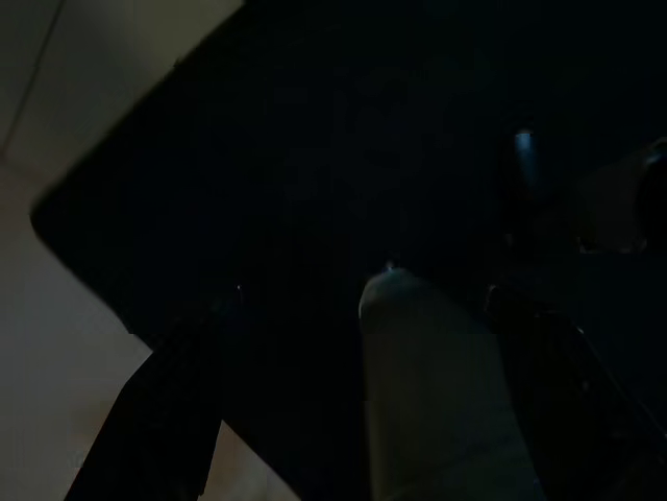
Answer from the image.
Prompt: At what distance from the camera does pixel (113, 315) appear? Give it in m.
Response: 0.737 meters

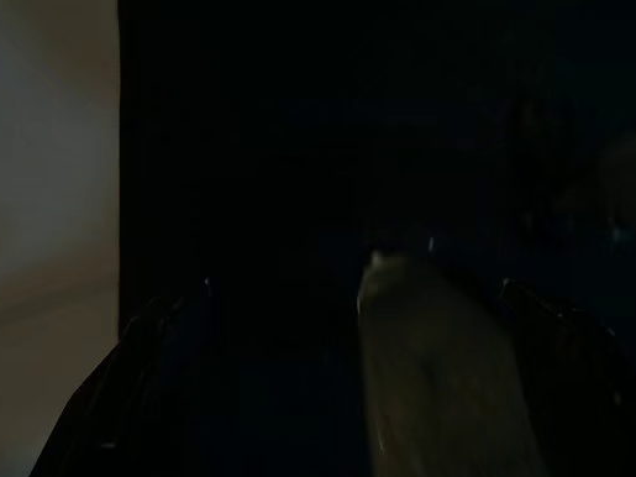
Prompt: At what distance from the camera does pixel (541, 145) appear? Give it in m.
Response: 0.573 meters

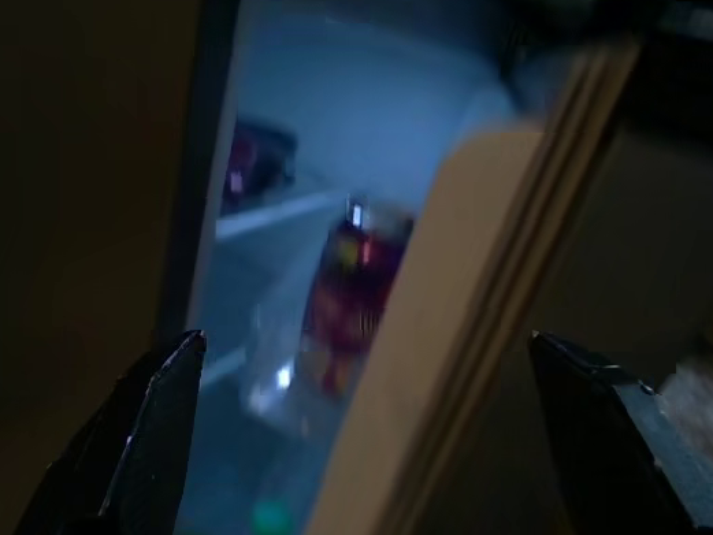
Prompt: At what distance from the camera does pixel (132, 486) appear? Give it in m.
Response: 0.068 meters

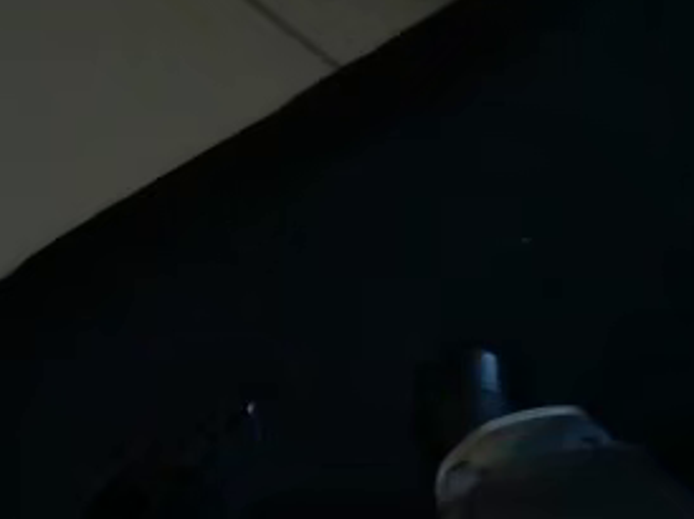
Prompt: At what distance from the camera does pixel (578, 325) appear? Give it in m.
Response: 0.640 meters

